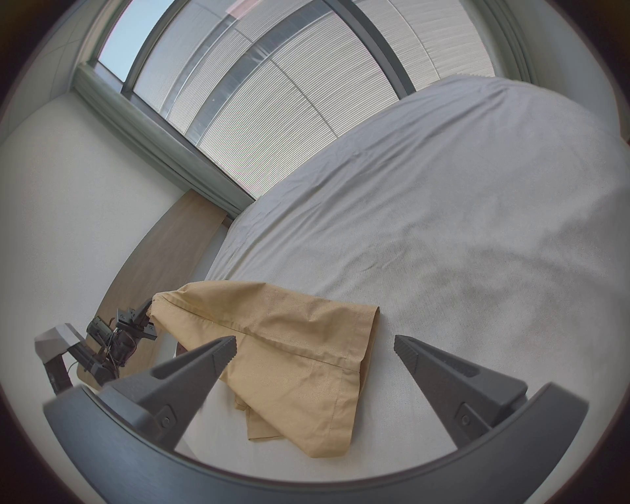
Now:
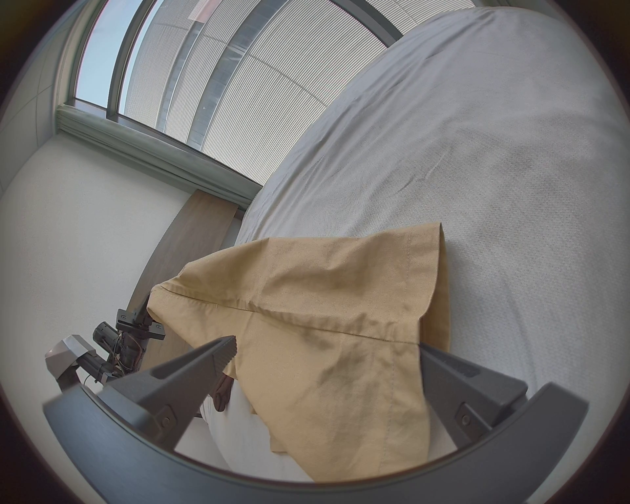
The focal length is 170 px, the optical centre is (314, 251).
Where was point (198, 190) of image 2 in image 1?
[191, 190]
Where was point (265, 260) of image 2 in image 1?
[266, 302]
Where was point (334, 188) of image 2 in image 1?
[320, 244]
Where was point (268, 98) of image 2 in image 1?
[278, 120]
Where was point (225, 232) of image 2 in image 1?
[210, 237]
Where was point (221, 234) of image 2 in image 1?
[206, 239]
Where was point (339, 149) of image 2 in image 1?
[331, 206]
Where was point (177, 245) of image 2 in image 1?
[163, 241]
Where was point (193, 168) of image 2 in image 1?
[192, 168]
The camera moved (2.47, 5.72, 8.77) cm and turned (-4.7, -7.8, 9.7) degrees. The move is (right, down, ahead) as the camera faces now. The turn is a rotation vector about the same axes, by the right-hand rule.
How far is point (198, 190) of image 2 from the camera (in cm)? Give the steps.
In image 1: (191, 190)
Lens distortion: too large to triangulate
Estimated depth ≈ 119.7 cm
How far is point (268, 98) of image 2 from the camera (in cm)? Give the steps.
In image 1: (278, 120)
Lens distortion: too large to triangulate
Estimated depth ≈ 84.1 cm
